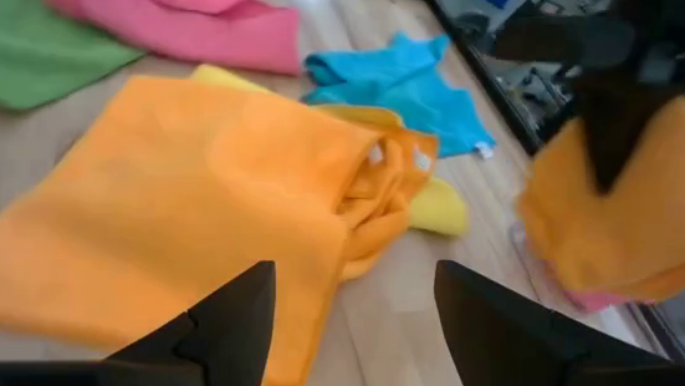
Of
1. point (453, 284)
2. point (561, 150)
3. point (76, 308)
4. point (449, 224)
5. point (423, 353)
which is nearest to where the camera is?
point (453, 284)

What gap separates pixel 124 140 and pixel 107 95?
0.07 m

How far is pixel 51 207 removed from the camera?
23.1cm

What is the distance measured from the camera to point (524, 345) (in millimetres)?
69

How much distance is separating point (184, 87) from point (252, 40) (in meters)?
0.14

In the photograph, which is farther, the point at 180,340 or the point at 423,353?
the point at 423,353

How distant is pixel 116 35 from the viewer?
33.7cm

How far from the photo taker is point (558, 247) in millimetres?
290

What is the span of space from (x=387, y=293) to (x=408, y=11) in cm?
57.1

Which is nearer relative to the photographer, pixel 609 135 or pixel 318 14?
pixel 609 135

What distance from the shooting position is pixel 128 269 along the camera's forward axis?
0.770 ft

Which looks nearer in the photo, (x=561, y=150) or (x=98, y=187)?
(x=98, y=187)

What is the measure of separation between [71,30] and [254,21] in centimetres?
17.1

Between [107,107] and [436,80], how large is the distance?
1.426ft

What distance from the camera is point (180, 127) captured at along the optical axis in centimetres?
27.5

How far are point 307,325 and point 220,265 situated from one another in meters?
0.07

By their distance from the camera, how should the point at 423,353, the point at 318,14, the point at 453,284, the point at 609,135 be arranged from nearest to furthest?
the point at 453,284
the point at 609,135
the point at 423,353
the point at 318,14

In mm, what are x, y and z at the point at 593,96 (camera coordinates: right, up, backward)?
(141, 54, -234)

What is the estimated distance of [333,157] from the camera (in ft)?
1.05

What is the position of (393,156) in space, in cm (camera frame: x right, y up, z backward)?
(4.5, 3.2, -36.4)

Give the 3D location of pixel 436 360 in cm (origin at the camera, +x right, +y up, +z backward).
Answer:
(7.3, -13.0, -31.4)

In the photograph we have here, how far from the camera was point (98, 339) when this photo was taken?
0.701ft

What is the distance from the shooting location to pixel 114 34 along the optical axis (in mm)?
336
